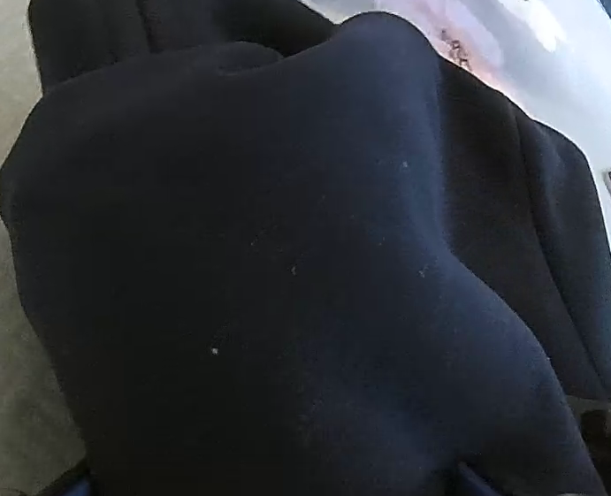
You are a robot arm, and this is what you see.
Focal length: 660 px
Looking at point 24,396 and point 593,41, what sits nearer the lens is point 24,396.
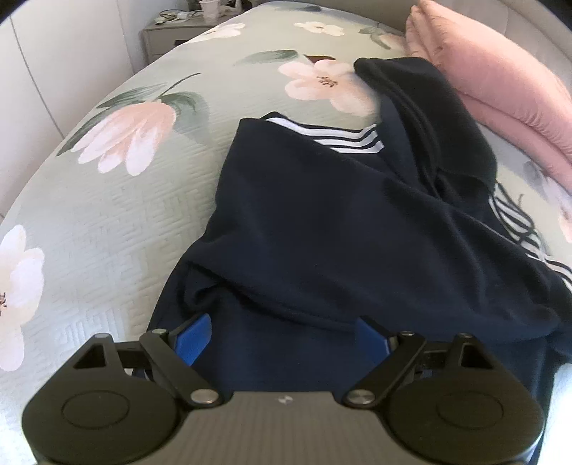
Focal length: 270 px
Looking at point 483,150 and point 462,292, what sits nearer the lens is point 462,292.
